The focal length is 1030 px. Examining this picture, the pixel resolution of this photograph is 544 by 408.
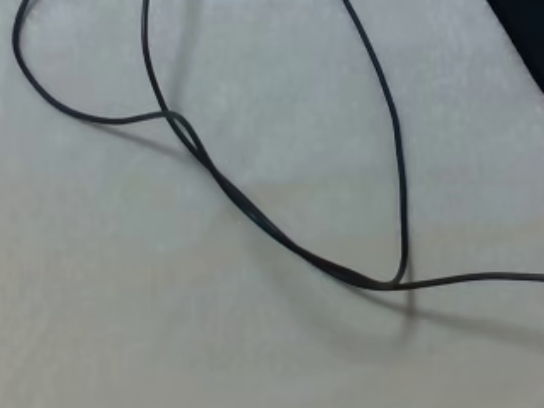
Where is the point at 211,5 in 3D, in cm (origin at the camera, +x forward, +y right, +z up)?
(44.6, -2.6, 8.4)

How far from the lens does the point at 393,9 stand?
44.2cm

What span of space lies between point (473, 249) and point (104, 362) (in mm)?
140

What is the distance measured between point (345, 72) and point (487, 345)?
13.2cm

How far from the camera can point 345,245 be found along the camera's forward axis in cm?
38.1

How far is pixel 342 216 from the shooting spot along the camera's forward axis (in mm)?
388

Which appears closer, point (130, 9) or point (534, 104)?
point (534, 104)

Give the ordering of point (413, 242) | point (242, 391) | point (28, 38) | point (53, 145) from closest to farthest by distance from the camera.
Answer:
point (242, 391)
point (413, 242)
point (53, 145)
point (28, 38)

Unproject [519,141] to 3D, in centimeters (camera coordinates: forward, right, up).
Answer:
(40.4, 9.7, 2.4)

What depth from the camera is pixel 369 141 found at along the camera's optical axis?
0.406 meters

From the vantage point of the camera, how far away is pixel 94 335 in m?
0.366

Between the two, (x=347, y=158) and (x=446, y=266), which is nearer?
(x=446, y=266)

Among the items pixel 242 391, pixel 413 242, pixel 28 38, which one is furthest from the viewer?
pixel 28 38

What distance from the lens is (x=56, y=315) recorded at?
37.0cm

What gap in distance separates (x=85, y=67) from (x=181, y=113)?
1.83 inches

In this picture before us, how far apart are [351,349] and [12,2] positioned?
8.40 inches

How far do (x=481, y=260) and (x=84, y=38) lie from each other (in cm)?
19.0

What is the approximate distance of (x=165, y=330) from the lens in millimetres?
365

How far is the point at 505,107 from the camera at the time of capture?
1.353ft

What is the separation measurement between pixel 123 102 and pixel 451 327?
0.160 m

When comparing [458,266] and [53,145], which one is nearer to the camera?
[458,266]

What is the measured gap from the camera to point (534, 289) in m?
0.369

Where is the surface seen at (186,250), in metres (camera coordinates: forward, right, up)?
(0.382, -0.032, -0.017)
